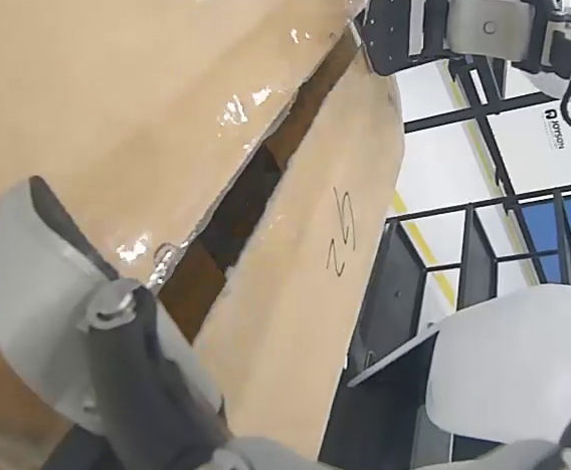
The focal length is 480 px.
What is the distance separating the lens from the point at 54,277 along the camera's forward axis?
8.9 centimetres

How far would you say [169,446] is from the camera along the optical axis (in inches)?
2.89

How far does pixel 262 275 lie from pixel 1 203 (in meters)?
0.106

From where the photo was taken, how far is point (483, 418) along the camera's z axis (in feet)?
1.608

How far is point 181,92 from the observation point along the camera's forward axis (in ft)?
0.574

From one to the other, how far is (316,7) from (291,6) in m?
0.030

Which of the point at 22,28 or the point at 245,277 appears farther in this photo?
the point at 245,277

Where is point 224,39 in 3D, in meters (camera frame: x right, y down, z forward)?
(-0.026, -0.080, 0.198)

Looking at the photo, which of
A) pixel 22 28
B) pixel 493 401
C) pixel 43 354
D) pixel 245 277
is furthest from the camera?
pixel 493 401

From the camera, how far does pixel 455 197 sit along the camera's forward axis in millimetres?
2730

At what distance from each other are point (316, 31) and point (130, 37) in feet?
0.418

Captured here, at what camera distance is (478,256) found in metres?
1.659

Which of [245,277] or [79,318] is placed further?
[245,277]

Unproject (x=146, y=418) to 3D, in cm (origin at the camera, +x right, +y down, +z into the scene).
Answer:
(-1.9, 2.5, 7.5)

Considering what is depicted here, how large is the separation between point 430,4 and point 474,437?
1.430 feet

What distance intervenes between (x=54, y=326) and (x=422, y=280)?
2023mm

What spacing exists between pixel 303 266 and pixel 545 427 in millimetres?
365

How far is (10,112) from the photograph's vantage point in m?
0.130

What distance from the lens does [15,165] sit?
0.427 feet

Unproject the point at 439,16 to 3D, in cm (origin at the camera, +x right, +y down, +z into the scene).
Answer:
(9.9, -14.3, 29.1)

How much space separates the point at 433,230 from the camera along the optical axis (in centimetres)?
241.7

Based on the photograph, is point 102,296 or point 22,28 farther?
point 22,28

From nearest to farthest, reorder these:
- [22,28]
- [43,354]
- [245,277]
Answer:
[43,354]
[22,28]
[245,277]
